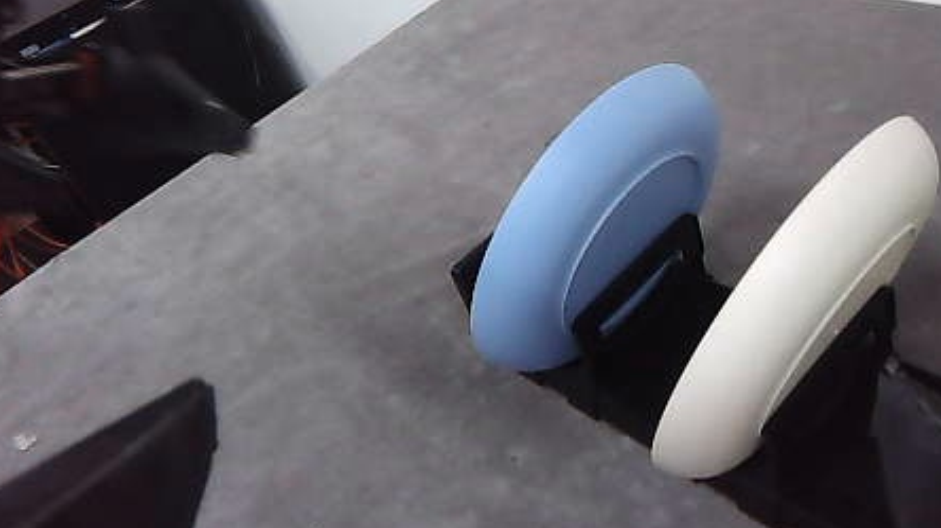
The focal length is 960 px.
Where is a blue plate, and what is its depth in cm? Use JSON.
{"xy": [628, 166], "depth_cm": 48.1}
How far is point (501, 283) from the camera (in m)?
0.47
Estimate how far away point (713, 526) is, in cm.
48.8
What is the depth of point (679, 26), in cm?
90.6
